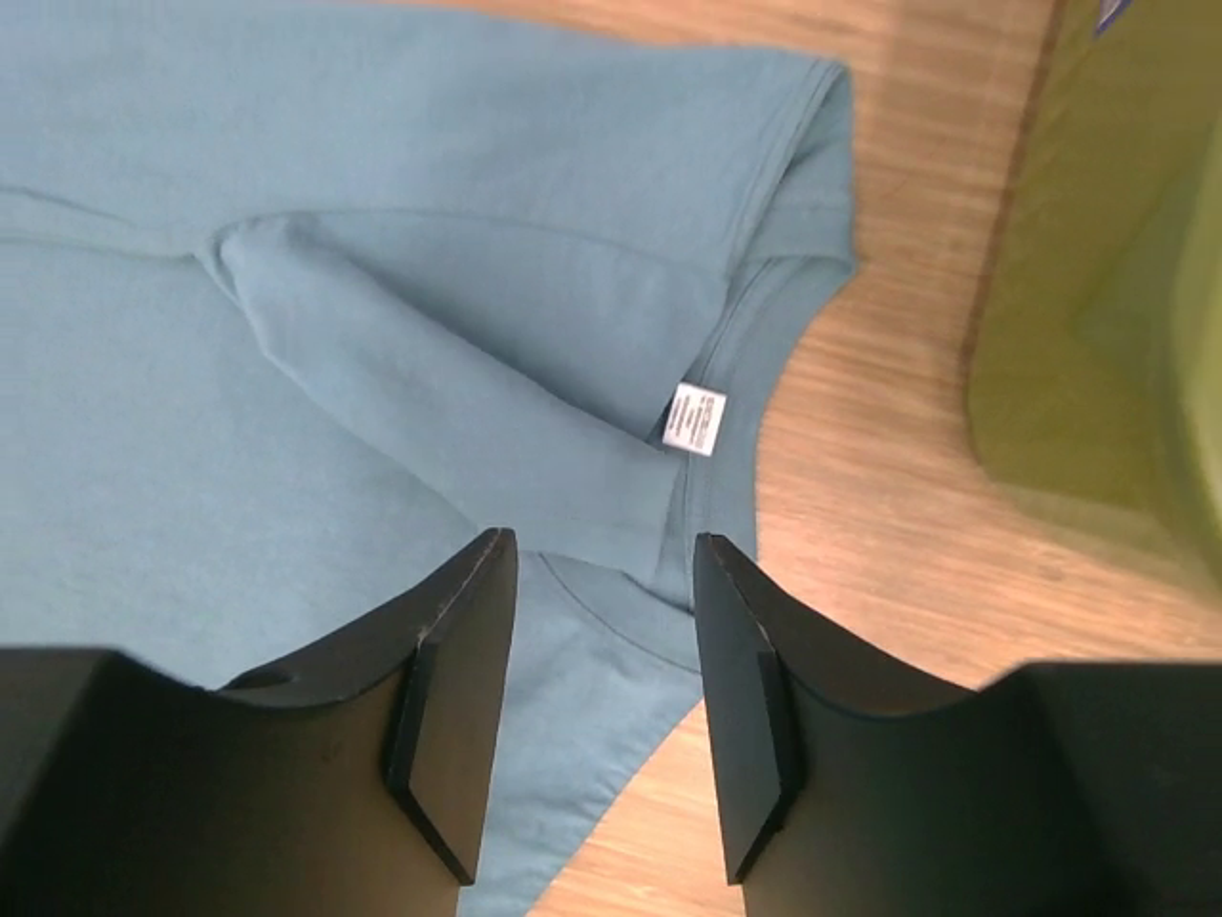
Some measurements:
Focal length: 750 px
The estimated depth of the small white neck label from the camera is 30.5cm.
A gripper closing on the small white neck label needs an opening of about 2.2cm.
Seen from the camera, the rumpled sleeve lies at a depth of 31.1cm.
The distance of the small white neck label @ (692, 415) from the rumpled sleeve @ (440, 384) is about 10.5cm.
